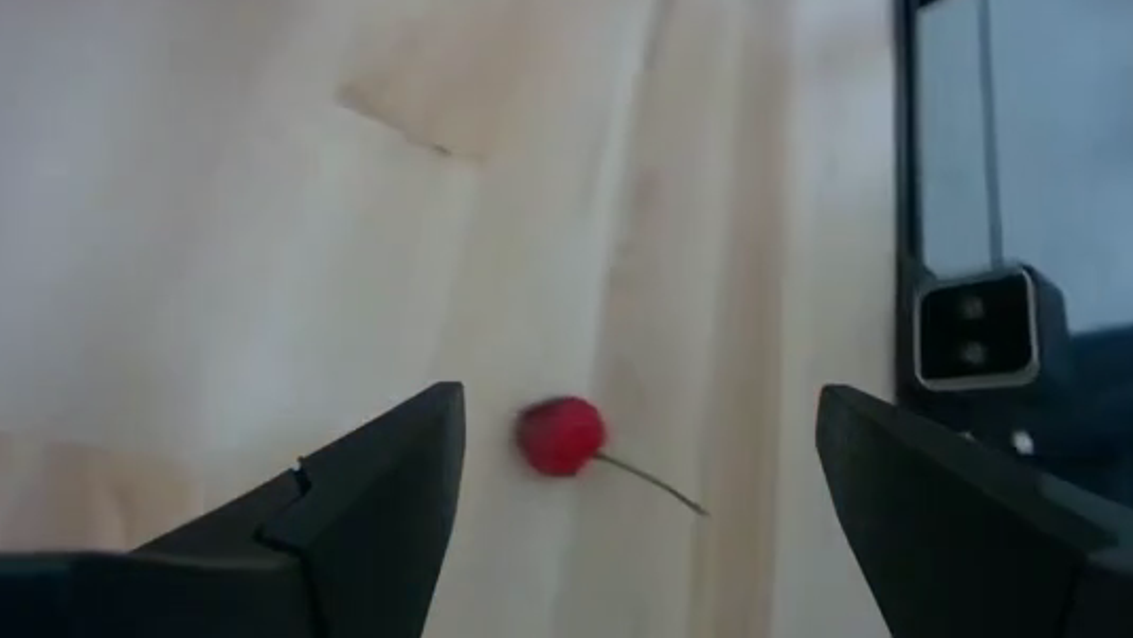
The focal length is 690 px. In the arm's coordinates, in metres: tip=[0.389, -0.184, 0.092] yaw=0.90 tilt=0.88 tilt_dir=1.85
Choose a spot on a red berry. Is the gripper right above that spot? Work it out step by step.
Red berry: pixel (560, 427)
Spot straight below the gripper: (441, 454)
Error right in the picture ≈ 0.025 m
Error up in the picture ≈ 0.007 m
Picture right, in the arm's axes = (cos(yaw), sin(yaw)) = (cos(0.90), sin(0.90)) = (0.622, 0.783)
Picture up, in the arm's axes = (-sin(yaw), cos(yaw)) = (-0.783, 0.622)
Move = error right · picture right + error up · picture up = 0.025 · (0.622, 0.783) + 0.007 · (-0.783, 0.622) = (0.010, 0.024) m
Goal = tip + move = (0.389, -0.184) + (0.010, 0.024) = (0.399, -0.160) m
Length of the move = √(0.010² + 0.024²) = 0.026 m
Lined up (within 0.02 m)? 0.026 ≥ 0.02, so no
